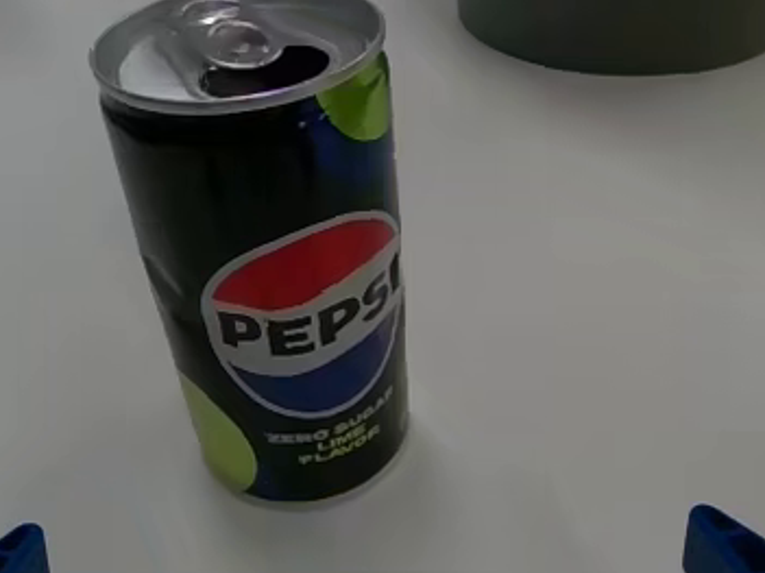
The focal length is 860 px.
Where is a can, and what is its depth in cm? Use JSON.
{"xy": [256, 164], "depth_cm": 13.8}
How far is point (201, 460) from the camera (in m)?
0.20
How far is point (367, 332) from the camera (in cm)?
17.1
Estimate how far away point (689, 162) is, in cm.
29.6
